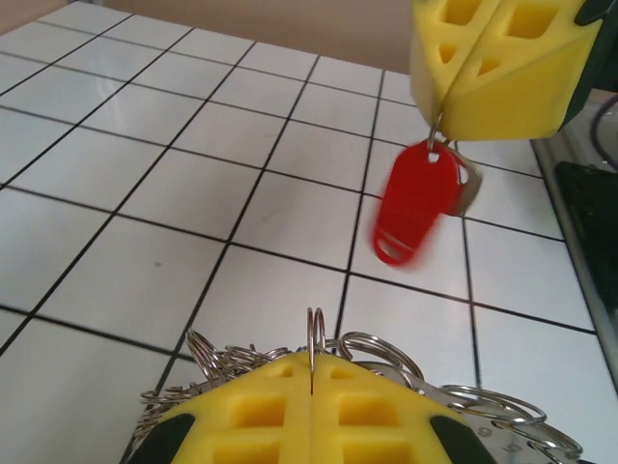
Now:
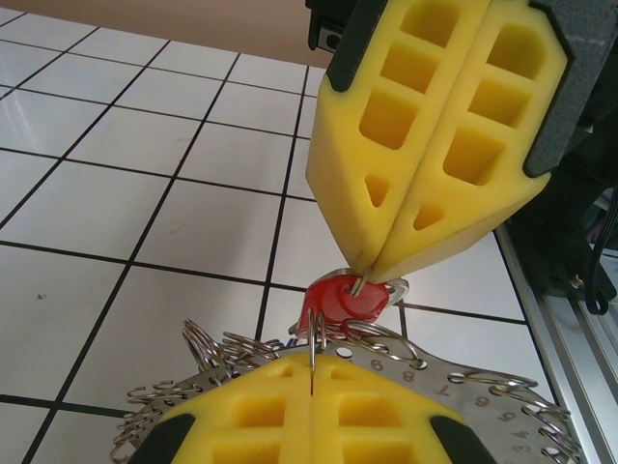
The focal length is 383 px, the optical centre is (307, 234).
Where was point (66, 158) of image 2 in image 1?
[171, 146]
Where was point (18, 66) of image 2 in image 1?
[129, 62]
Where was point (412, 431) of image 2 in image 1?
on the gripper
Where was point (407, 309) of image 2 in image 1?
[475, 308]
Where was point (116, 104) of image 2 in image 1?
[211, 100]
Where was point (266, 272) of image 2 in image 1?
[347, 260]
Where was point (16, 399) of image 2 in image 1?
[144, 346]
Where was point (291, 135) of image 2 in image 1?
[368, 137]
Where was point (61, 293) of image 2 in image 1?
[173, 263]
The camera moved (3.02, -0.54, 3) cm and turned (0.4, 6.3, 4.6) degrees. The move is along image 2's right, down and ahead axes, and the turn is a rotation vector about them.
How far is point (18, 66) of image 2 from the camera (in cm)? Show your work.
Same point in image 1: (129, 62)
Lens distortion: small
Without the rotation = (129, 62) rotated by (-0.4, -6.3, -4.6) degrees = (61, 72)
Parallax in x = 61 - 18 = 43 px
Pixels from centre = 61 - 307 = -246 px
Depth = (focal length · move right - pixels from centre · move ahead) / parallax = (383 · 3.02 - (-246) · 3) / 43 = (1156.66 - (-738)) / 43 = 1894.66 / 43 = 44.1 cm
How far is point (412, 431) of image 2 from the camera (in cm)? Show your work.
Same point in image 1: it moves with the camera, so can't triangulate
Depth by eye ≈ 6.0 cm
